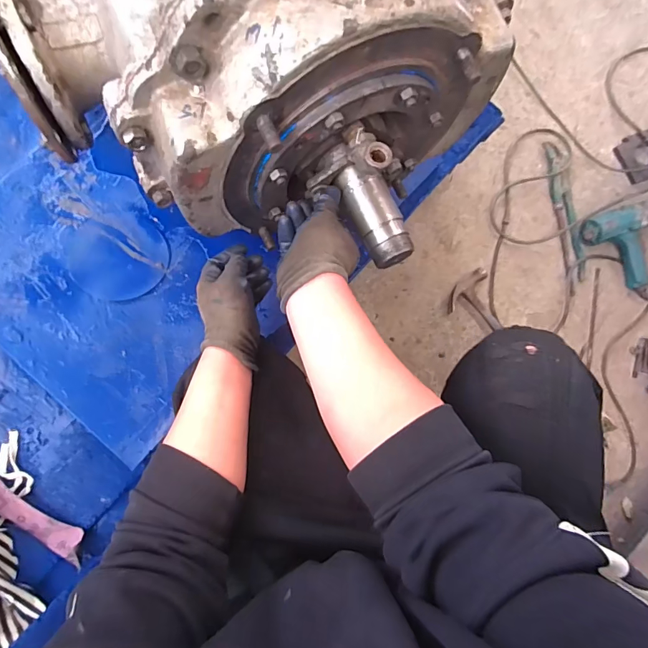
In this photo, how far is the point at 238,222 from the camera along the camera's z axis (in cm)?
58.1

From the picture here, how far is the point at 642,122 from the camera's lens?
123.4 centimetres

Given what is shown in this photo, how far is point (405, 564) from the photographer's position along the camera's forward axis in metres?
0.299

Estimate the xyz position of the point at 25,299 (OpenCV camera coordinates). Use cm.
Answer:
(-48.6, -4.0, 63.9)

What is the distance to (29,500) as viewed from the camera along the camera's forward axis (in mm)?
590

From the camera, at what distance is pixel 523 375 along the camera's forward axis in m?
0.474

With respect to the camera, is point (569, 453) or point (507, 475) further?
point (569, 453)

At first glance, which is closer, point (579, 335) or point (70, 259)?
point (70, 259)

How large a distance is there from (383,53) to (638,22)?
137.2 cm

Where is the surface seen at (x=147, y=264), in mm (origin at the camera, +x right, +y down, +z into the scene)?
(-311, -103, 707)

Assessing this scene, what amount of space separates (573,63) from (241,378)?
1.329m

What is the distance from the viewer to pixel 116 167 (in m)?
0.751

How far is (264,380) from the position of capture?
51.7 cm

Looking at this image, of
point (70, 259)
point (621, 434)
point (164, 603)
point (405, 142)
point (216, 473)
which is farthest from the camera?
point (621, 434)

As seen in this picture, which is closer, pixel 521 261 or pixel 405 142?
pixel 405 142

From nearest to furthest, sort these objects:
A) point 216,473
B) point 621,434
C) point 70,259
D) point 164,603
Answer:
point 164,603 → point 216,473 → point 70,259 → point 621,434

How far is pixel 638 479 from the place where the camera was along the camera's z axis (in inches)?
39.89

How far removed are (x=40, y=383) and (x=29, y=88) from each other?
1.344 feet

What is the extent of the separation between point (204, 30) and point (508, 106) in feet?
3.378

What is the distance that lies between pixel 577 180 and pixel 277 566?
1.208 m

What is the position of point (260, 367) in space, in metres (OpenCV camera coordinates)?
(-0.083, 0.057, 0.520)

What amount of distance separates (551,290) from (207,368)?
0.925m

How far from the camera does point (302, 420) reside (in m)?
0.525
